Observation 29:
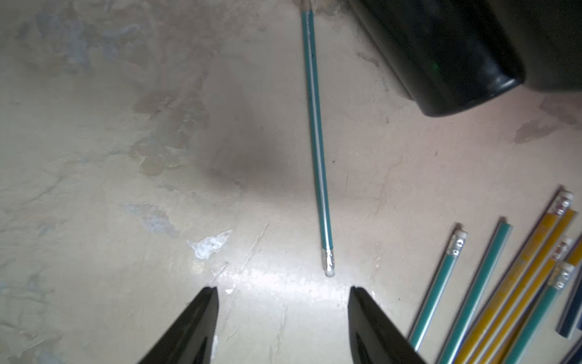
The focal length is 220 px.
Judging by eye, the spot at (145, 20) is 13.5cm from the camera.
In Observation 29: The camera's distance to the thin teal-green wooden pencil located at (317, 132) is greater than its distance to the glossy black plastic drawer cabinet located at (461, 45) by 5.3cm.
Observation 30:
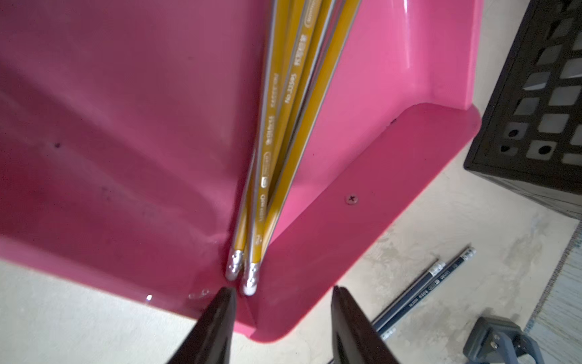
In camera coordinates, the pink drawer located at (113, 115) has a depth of 9.1cm.
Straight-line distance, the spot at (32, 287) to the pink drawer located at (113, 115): 11.2cm.
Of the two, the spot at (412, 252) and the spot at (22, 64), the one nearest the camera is the spot at (22, 64).
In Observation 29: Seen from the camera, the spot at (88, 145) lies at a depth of 14.1cm.
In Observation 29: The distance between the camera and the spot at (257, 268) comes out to 16.1cm.
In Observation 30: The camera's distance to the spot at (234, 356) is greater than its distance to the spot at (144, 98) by 9.2cm.
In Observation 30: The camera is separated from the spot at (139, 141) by 9.7cm.
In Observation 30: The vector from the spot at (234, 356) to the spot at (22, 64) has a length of 20.7cm.
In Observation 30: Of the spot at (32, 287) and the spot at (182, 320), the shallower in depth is the spot at (32, 287).
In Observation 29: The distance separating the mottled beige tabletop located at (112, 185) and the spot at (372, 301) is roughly 16.3cm.
